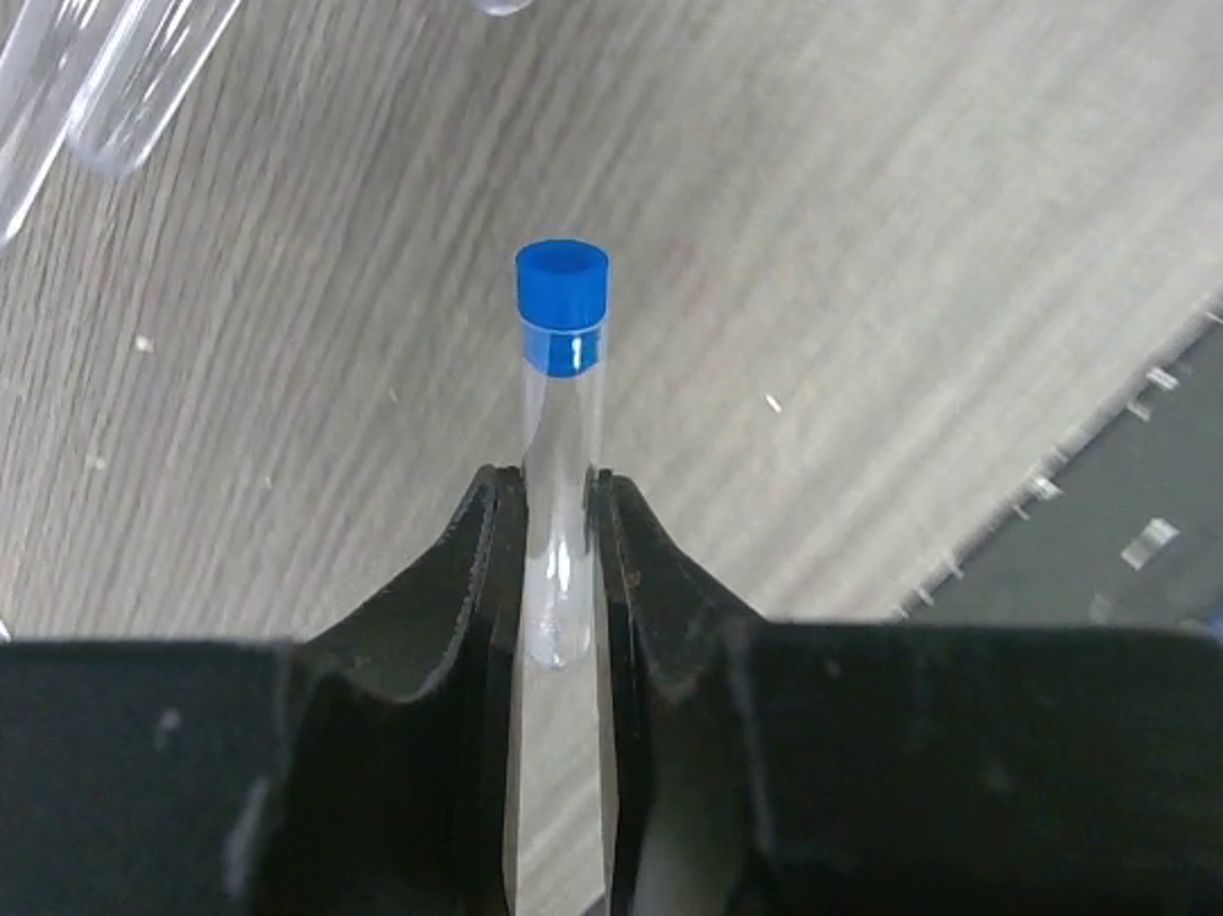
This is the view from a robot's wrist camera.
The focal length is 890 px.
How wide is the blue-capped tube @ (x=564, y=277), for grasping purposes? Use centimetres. 1.2 cm
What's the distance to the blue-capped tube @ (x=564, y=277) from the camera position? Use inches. 4.7 in
